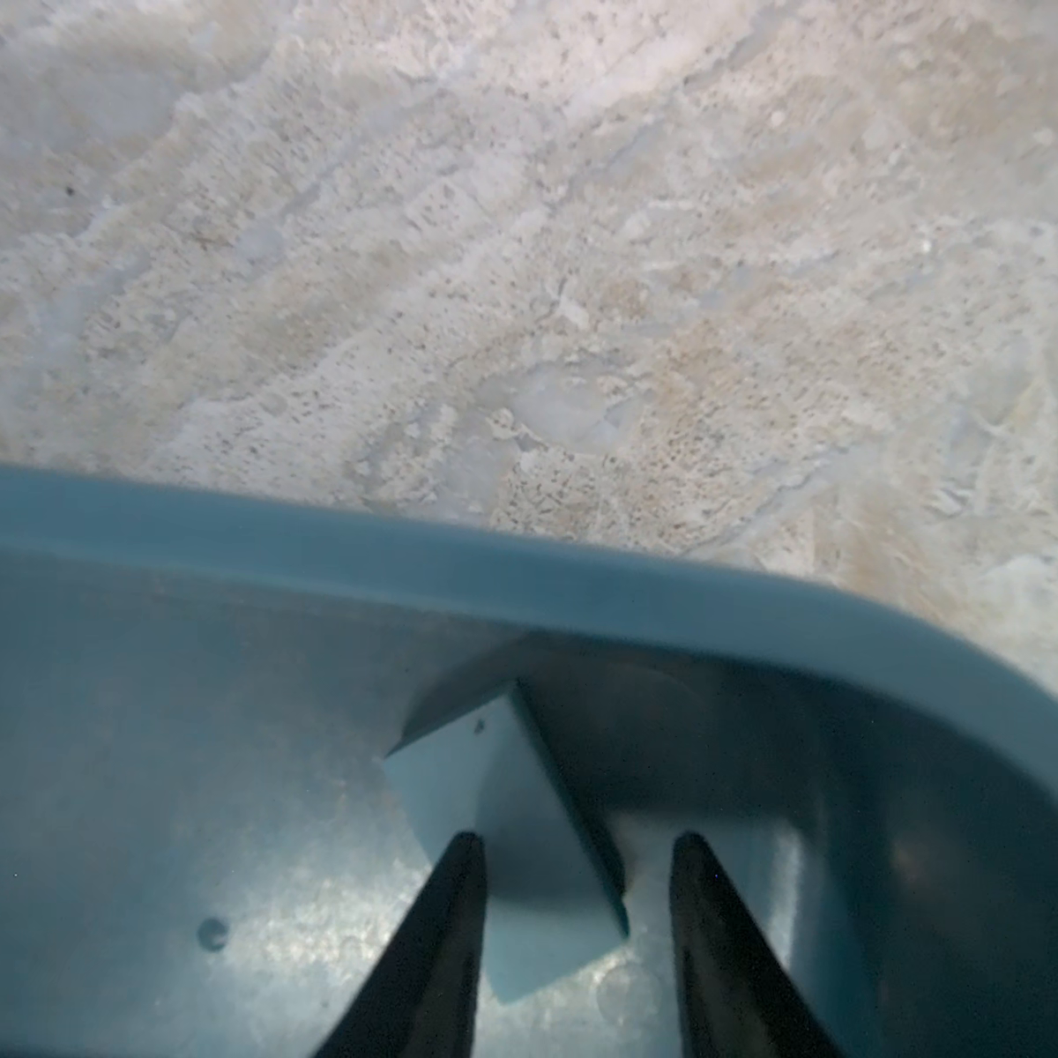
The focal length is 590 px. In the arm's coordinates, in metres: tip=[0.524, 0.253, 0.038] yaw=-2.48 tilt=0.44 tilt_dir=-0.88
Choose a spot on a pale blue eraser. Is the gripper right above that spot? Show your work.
Pale blue eraser: at (450, 778)
Going straight down, the gripper lands at: (587, 858)
Gap right in the image ≈ -0.022 m
Gap up in the image ≈ 0.012 m
Image right, in the arm's axes = (cos(yaw), sin(yaw)) = (cos(-2.48), sin(-2.48)) = (-0.789, -0.614)
Image up, in the arm's axes = (-sin(yaw), cos(yaw)) = (0.614, -0.789)
Move = gap right × image right + gap up × image up = -0.022 × (-0.789, -0.614) + 0.012 × (0.614, -0.789) = (0.025, 0.004) m
Goal = tip + move = (0.524, 0.253) + (0.025, 0.004) = (0.549, 0.257) m
Length of the move = √(0.025² + 0.004²) = 0.025 m
Lined up (within 0.02 m)? 0.025 ≥ 0.02, so no
